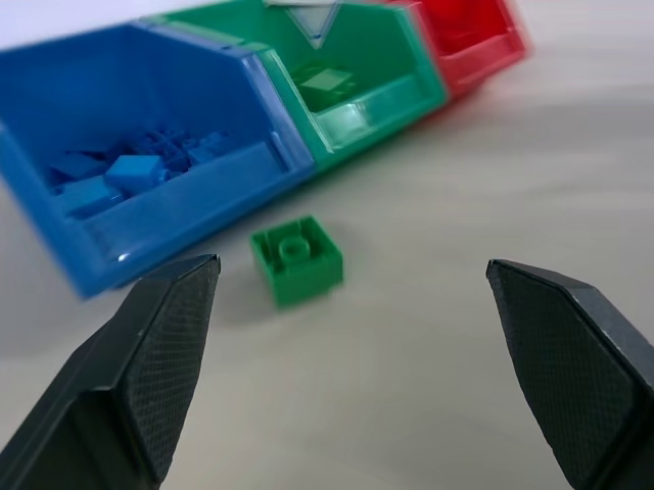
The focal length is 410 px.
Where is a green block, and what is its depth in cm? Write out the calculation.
Position in the image: (298, 259)
Edges: (262, 273), (334, 246)
Apparent size = √((334 − 262)² + (273 − 246)²) = 77 px
Physical size ≈ 3.3 cm
Distance from the camera = focal length × physical size / apparent size = 410 × 3.3 / 77 = 17.6 cm
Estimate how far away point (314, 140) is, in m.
0.22
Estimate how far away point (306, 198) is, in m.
0.24
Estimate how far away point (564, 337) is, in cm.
7.2
